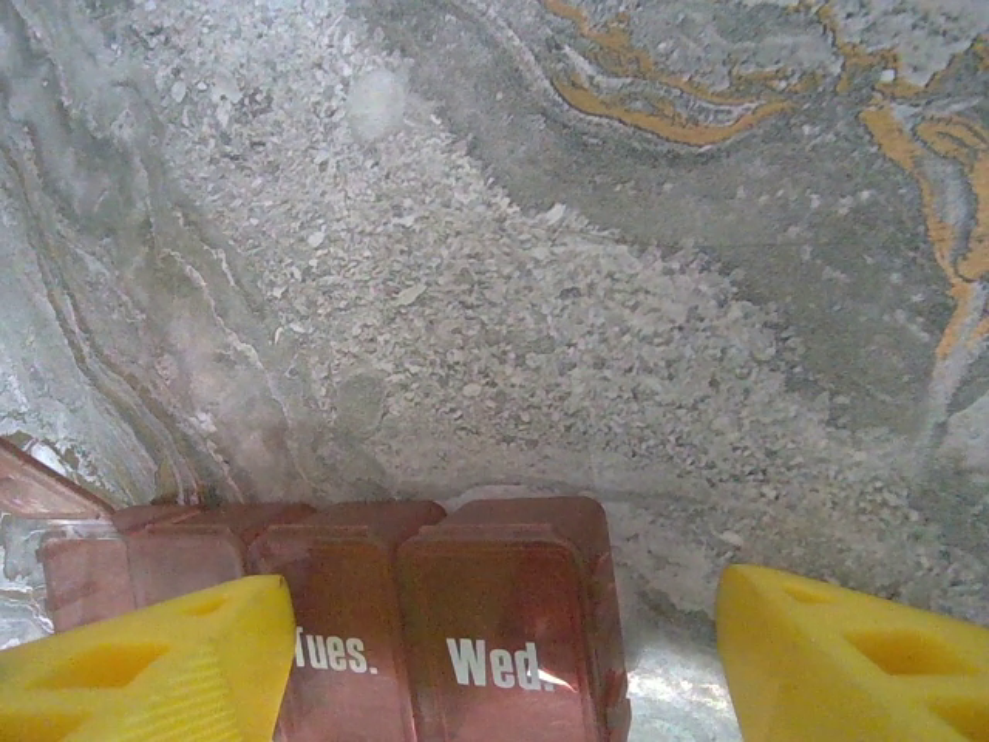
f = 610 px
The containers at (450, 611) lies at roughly 8.7 cm from the camera.
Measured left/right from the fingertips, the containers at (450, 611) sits 0.8 cm left.
